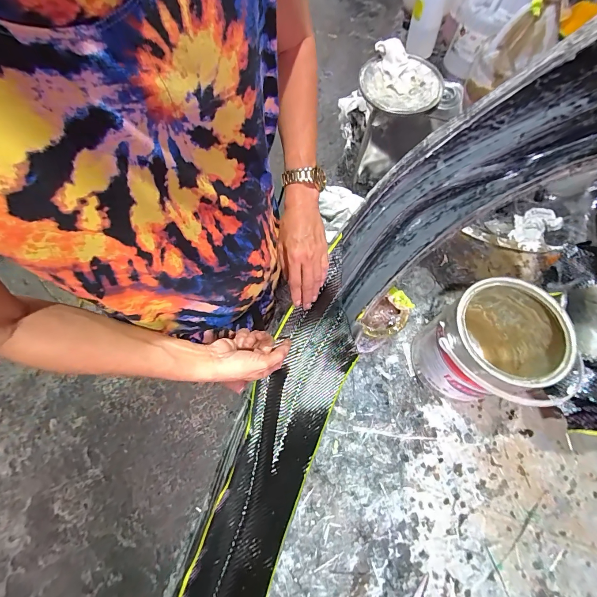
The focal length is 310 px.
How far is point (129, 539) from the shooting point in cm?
115.9

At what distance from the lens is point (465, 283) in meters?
0.699

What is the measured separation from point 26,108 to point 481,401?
28.75 inches

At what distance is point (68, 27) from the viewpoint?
0.163 meters

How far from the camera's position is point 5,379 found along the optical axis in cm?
140.5

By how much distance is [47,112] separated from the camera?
0.177m

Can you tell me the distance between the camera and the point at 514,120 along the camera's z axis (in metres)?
0.419

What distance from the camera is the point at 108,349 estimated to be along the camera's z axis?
0.354 m

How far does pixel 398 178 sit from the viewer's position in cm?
49.9

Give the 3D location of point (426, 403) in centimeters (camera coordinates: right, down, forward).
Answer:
(24.9, 20.4, 60.6)

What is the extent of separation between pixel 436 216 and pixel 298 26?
324mm

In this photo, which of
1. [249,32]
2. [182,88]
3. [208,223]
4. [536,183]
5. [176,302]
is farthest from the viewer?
[536,183]

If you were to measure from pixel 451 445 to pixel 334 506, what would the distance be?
242 millimetres

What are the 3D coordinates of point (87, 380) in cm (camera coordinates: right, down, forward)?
(-93.1, 36.1, 137.3)

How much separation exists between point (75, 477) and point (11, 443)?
0.322 metres

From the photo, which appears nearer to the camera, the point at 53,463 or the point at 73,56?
the point at 73,56

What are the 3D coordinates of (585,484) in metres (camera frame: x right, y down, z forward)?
(0.498, 0.322, 0.541)

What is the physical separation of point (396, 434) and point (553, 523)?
280mm

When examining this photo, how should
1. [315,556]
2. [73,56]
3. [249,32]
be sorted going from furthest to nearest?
[315,556] → [249,32] → [73,56]

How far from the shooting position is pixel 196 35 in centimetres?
21.6

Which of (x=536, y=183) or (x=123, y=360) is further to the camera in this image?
(x=536, y=183)

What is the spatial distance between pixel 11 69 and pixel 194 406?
1.333 m

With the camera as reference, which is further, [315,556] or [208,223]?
[315,556]
